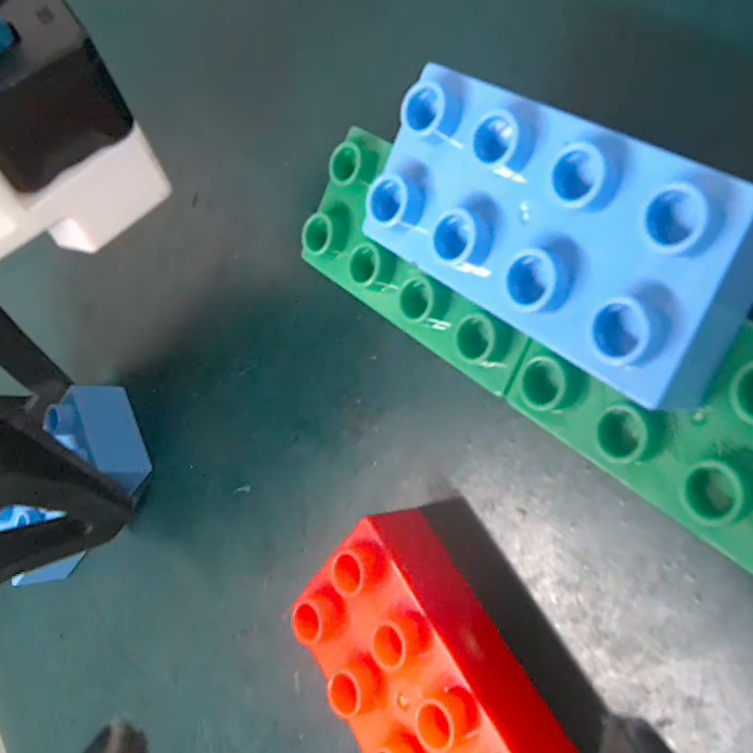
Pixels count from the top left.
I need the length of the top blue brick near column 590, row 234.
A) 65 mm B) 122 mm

A)

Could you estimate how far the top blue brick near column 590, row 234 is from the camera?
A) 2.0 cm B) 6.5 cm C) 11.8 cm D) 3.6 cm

C)

